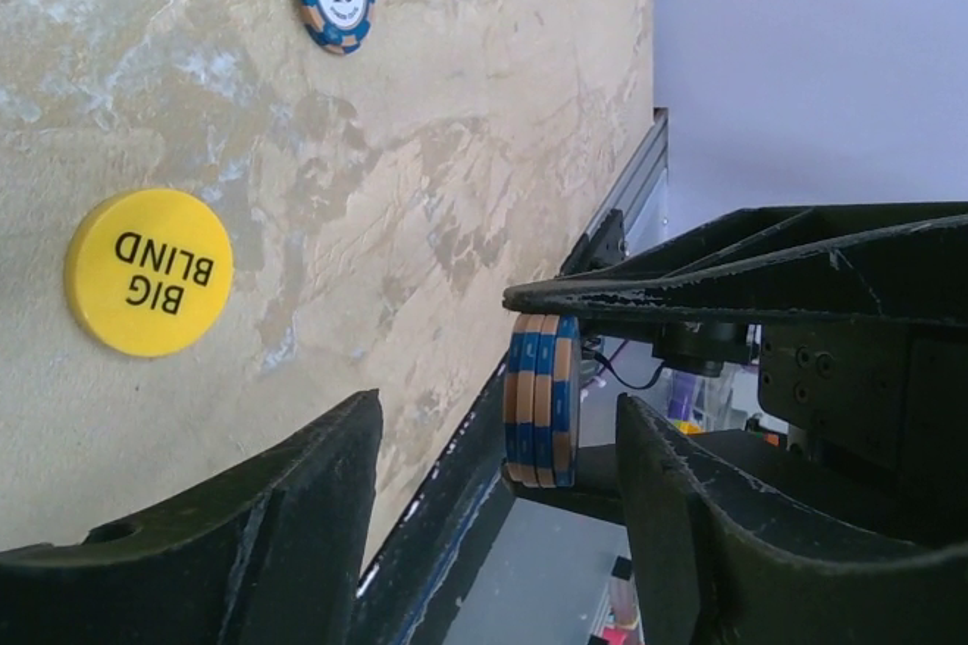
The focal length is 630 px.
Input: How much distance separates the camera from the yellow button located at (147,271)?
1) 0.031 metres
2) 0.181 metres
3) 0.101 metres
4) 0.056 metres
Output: 2)
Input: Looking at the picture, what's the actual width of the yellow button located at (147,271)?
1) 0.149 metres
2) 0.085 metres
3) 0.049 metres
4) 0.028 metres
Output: 3)
